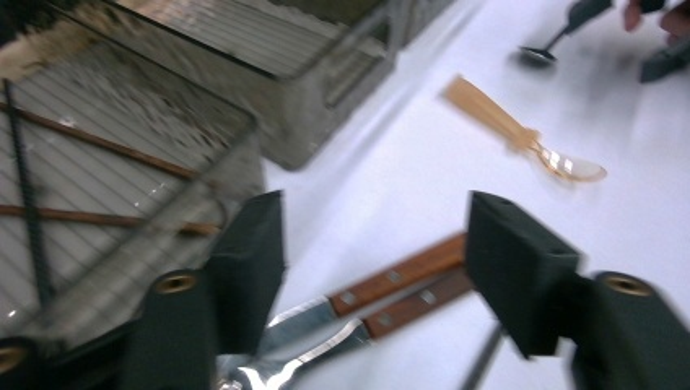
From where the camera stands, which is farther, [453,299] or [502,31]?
[502,31]

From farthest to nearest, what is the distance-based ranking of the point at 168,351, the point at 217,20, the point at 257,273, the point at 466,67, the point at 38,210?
1. the point at 217,20
2. the point at 466,67
3. the point at 38,210
4. the point at 257,273
5. the point at 168,351

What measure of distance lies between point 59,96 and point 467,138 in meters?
0.312

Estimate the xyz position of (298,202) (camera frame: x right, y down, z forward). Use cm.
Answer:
(-3.0, 0.5, 22.6)

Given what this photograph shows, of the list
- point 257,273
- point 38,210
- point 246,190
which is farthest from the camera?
point 38,210

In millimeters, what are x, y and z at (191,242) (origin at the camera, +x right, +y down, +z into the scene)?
(-89, 28, 204)

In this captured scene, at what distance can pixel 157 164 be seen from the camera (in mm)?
228

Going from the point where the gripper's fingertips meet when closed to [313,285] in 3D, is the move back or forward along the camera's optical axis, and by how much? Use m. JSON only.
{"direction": "forward", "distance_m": 0.083}

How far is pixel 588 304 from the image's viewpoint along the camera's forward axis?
6.6 centimetres

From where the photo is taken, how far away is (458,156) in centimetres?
25.6

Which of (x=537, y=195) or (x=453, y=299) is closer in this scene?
(x=453, y=299)

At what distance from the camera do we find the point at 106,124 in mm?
253

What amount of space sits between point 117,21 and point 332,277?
0.682 ft

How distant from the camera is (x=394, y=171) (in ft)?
0.804

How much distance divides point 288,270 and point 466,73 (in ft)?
0.768

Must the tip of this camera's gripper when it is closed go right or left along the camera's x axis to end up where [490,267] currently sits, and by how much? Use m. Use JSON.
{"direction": "right", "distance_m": 0.027}

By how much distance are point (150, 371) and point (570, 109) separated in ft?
1.115

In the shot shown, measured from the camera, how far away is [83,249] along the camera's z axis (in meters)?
0.198

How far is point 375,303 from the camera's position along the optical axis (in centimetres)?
18.6

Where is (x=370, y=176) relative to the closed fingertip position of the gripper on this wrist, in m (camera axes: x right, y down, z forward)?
(0.008, -0.020, 0.128)

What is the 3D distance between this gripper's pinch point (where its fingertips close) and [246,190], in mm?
91

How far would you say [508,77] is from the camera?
315mm

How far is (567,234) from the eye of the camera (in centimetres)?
22.3

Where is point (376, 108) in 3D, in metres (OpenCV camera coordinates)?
(0.025, -0.069, 0.280)

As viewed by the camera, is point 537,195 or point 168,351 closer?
point 168,351

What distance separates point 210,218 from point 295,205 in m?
0.051

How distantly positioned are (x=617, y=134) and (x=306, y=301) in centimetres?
27.5
